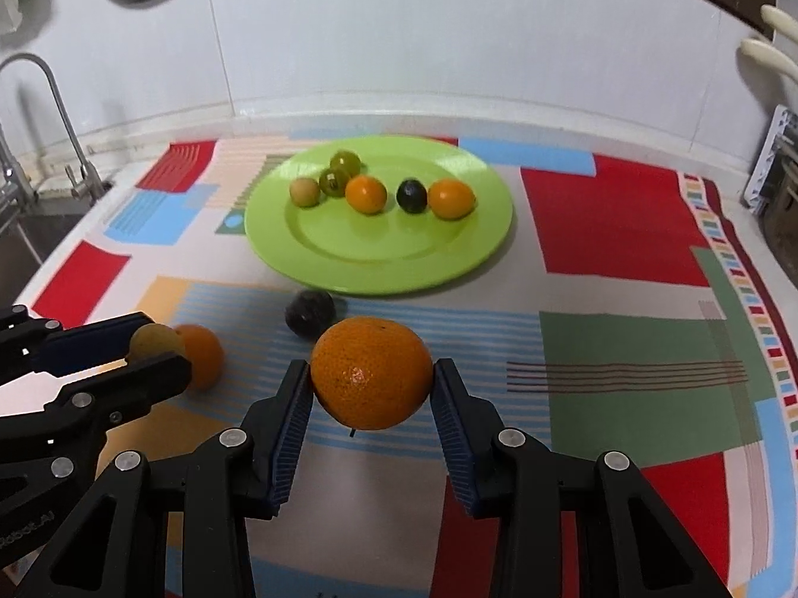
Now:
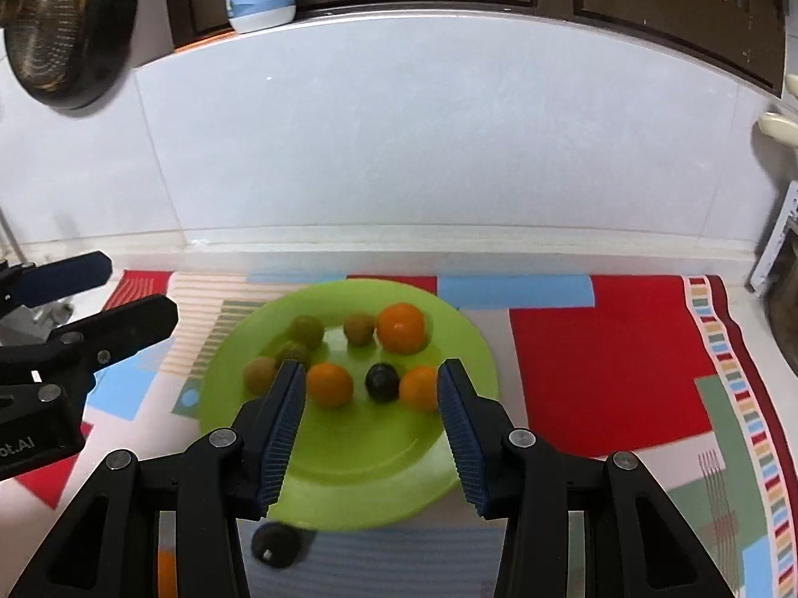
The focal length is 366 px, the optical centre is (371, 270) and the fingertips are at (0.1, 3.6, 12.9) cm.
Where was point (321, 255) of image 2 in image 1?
[358, 118]
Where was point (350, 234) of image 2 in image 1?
[384, 101]
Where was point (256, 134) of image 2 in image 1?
[310, 17]
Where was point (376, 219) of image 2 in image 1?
[408, 88]
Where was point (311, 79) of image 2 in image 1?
out of view
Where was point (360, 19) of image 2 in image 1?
out of view
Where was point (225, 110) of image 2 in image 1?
out of view
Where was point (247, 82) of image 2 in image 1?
out of view
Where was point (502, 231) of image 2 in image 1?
[514, 106]
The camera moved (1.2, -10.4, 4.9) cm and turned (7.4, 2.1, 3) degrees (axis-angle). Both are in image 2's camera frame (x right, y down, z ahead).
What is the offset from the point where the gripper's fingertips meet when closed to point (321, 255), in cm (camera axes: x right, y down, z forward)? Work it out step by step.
Same point in image 1: (358, 118)
Lens distortion: too large to triangulate
Depth ≈ 34.9 cm
Right of the camera = (x − centre x) × depth ÷ focal length = (321 − 371) × 34.9 ÷ 366 = -4.8 cm
Down from the camera = (y − centre y) × depth ÷ focal length = (255 − 270) × 34.9 ÷ 366 = -1.4 cm
Offset = (right, down, depth) − fingertips = (-4.8, -1.4, 34.9) − (0.1, 3.6, 12.9) = (-4.9, -5.0, 22.0) cm
Between the fingers? no
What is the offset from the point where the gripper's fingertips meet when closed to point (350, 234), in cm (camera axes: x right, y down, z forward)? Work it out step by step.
Same point in image 1: (384, 101)
Lens distortion: too large to triangulate
Depth ≈ 34.7 cm
Right of the camera = (x − centre x) × depth ÷ focal length = (350 − 371) × 34.7 ÷ 366 = -2.0 cm
Down from the camera = (y − centre y) × depth ÷ focal length = (234 − 270) × 34.7 ÷ 366 = -3.4 cm
Offset = (right, down, depth) − fingertips = (-2.0, -3.4, 34.7) − (0.1, 3.6, 12.9) = (-2.1, -7.0, 21.8) cm
Between the fingers? no
